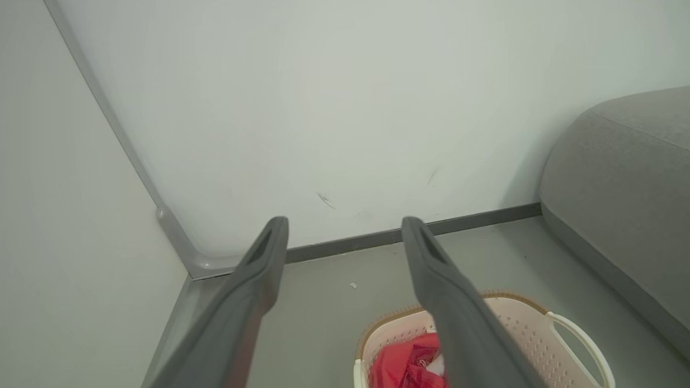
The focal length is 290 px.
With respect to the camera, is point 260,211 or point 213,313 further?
point 260,211

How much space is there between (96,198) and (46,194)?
0.081 meters

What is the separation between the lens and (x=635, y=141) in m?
0.452

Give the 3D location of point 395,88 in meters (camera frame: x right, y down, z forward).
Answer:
(0.099, -0.207, 0.558)

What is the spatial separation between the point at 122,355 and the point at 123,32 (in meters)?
0.523

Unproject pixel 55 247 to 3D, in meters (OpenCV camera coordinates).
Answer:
(-0.385, 0.072, 0.378)

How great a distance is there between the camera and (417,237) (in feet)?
0.310

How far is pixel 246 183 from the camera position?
63.8 centimetres

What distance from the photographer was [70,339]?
1.237 feet

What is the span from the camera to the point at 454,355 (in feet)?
0.218

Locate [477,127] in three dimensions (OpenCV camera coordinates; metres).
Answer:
(0.291, -0.146, 0.625)

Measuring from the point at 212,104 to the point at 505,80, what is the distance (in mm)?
579

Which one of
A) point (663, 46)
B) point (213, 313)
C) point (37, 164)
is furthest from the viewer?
point (663, 46)

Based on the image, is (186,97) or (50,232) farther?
(186,97)

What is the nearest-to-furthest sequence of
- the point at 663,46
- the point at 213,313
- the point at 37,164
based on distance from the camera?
the point at 213,313 < the point at 37,164 < the point at 663,46

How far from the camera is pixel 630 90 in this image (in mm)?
603

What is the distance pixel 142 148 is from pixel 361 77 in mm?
450

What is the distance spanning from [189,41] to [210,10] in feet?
0.208

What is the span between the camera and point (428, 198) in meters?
0.724

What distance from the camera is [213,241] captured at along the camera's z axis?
71.2cm

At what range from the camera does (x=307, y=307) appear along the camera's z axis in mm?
654

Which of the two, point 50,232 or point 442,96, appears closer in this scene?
point 50,232

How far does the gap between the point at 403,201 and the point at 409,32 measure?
1.237 ft
